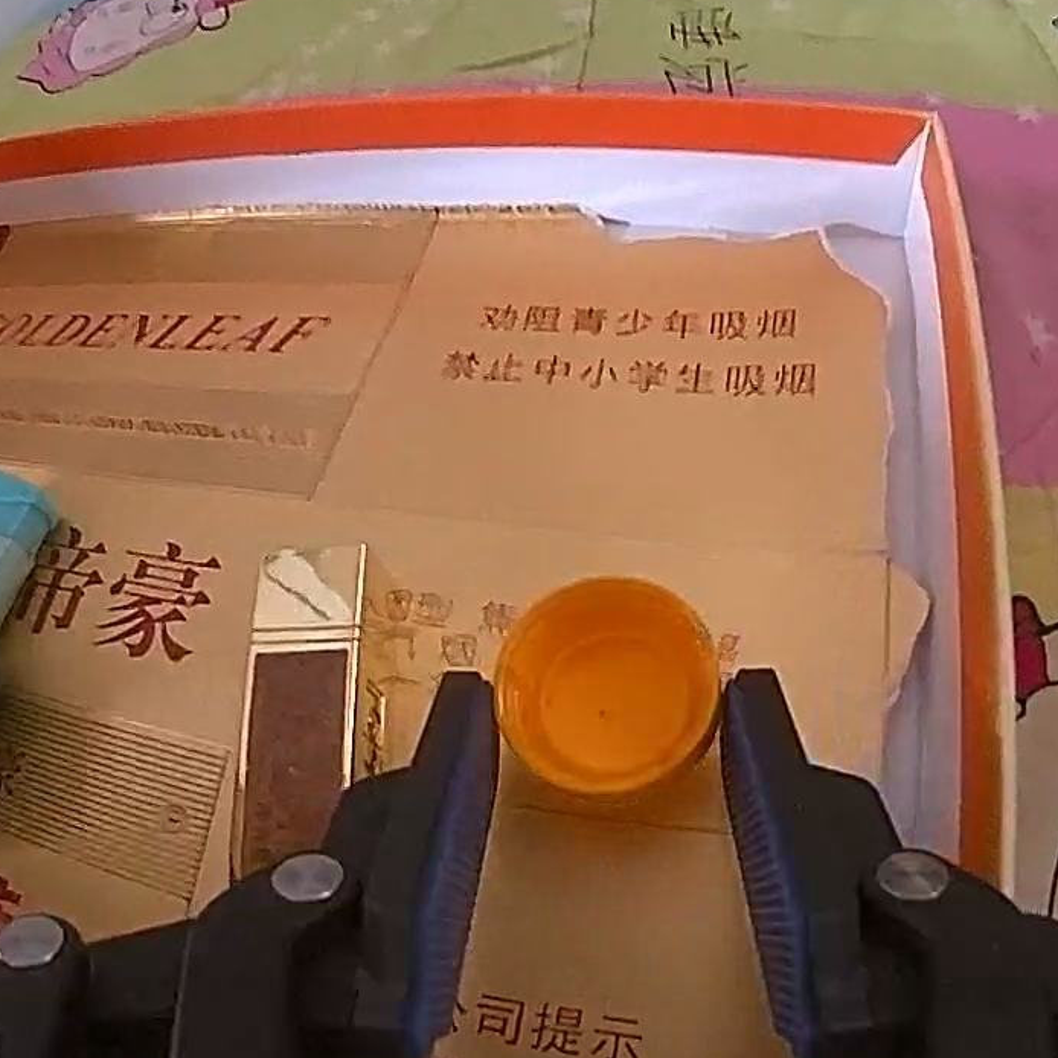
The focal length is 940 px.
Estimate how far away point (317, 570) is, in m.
0.137
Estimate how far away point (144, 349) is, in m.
0.198
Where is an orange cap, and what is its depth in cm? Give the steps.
Location: (610, 668)
Edge pixels: (607, 578), (607, 799)
Apparent size = 799 - 578 = 221 px
True size ~ 2.9 cm
Depth = focal length * true size / apparent size = 940 * 2.9 / 221 = 12.3 cm
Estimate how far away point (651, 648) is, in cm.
12.4
